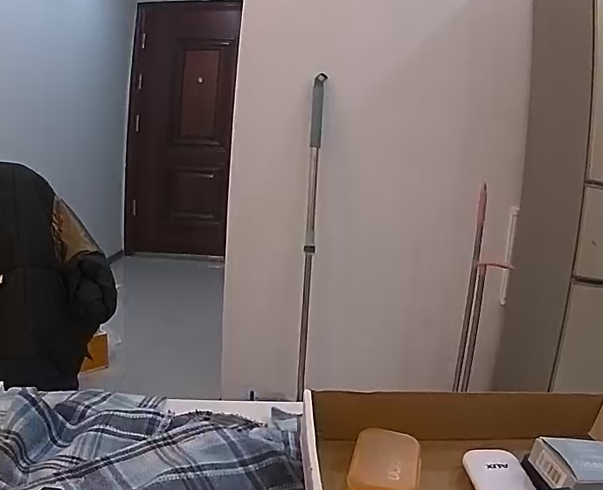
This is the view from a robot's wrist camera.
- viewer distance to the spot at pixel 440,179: 168.6 cm
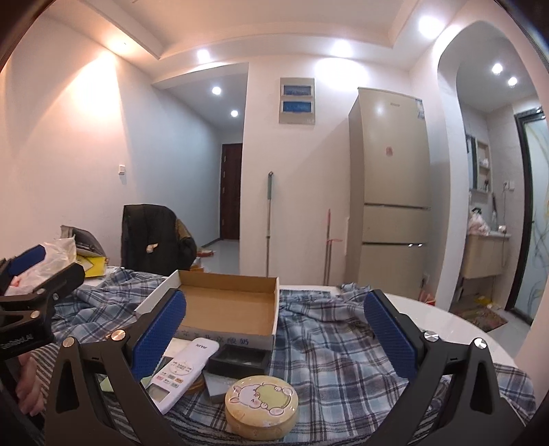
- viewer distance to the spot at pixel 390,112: 111.1 cm
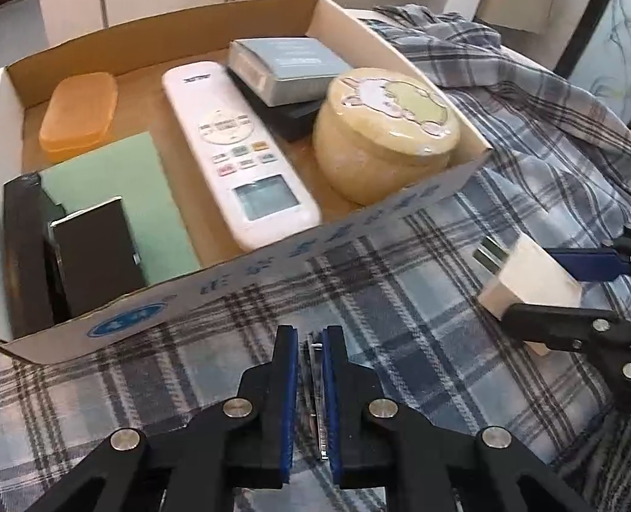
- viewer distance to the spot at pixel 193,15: 19.8 cm
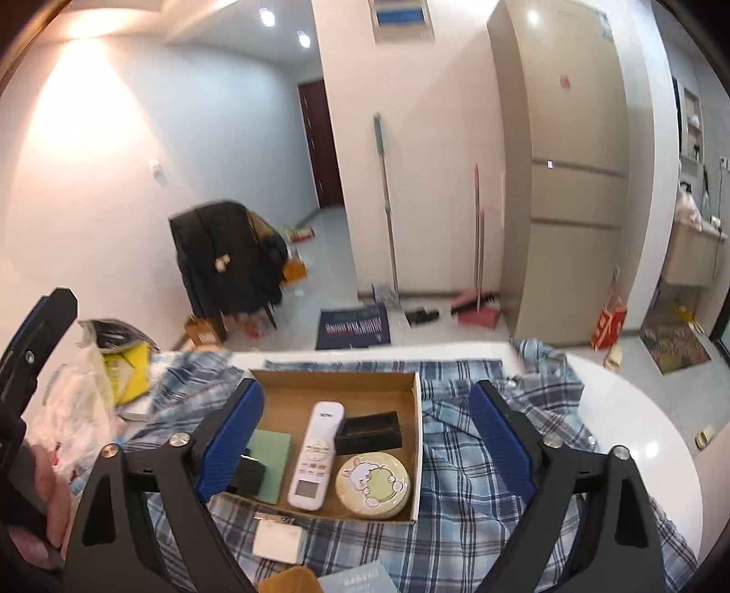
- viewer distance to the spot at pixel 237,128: 222.6 cm
